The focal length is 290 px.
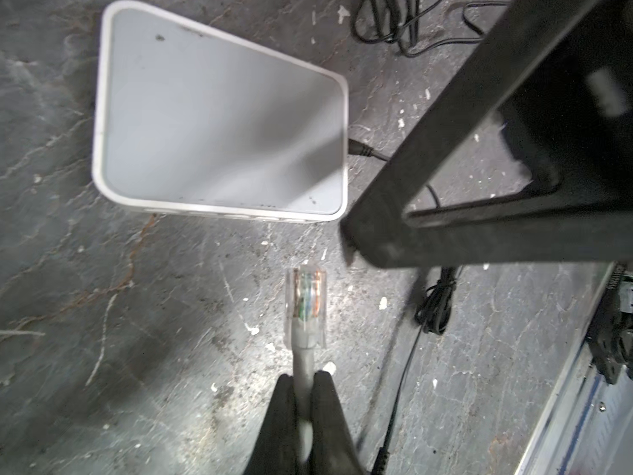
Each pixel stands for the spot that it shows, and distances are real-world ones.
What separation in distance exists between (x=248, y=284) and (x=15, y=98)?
11.0 centimetres

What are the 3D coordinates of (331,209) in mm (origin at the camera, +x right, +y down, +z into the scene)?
(7, -13, 139)

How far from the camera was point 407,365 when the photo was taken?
193mm

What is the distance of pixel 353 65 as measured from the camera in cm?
17.6

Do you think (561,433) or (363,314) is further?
(561,433)

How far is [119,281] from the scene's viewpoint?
0.370 feet

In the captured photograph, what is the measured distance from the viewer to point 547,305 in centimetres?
29.0

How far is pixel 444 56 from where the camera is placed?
222 millimetres

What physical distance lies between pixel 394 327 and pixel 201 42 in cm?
17.6

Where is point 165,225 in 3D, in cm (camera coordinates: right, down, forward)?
(-6.6, -0.5, 12.2)

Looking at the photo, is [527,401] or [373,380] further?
[527,401]

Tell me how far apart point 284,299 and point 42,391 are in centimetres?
9.8

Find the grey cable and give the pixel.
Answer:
(302, 361)

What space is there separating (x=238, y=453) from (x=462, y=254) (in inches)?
5.28

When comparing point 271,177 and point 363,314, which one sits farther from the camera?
point 363,314

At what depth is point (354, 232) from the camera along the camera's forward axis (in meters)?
0.07

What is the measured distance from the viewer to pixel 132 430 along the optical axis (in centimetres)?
11.4

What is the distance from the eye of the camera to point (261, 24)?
146 mm
